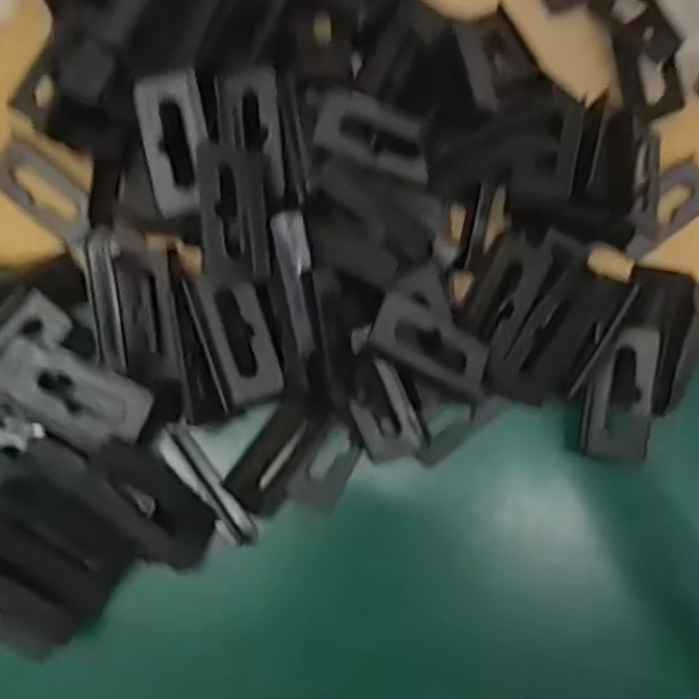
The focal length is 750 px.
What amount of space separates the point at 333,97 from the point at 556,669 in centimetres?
25.7

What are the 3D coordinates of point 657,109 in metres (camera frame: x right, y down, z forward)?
(0.122, -0.095, 0.290)

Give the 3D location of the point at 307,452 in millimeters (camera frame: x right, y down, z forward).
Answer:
(-15, 36, 278)

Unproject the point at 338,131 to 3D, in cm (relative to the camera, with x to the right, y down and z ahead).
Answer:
(-0.4, -7.8, 26.3)

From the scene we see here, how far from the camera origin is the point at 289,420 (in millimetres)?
275

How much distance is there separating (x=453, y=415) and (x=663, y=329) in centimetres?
8.1

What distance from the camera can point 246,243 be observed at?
0.830 ft

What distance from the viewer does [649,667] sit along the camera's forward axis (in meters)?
0.308

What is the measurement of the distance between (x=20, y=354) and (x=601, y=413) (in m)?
0.206

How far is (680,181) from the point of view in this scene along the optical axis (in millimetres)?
290

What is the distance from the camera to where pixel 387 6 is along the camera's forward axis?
0.935 feet

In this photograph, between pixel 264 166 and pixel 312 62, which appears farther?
pixel 312 62

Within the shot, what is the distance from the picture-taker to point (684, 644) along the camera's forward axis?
0.300 m

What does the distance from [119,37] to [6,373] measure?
0.123 m

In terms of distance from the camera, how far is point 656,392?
271 mm

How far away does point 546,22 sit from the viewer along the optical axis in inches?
12.30

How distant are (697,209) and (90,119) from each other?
9.20 inches

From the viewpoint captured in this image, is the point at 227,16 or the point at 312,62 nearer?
the point at 227,16

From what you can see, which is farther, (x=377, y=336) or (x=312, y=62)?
(x=312, y=62)

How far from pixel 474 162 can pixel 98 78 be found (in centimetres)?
13.8

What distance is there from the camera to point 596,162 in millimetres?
267
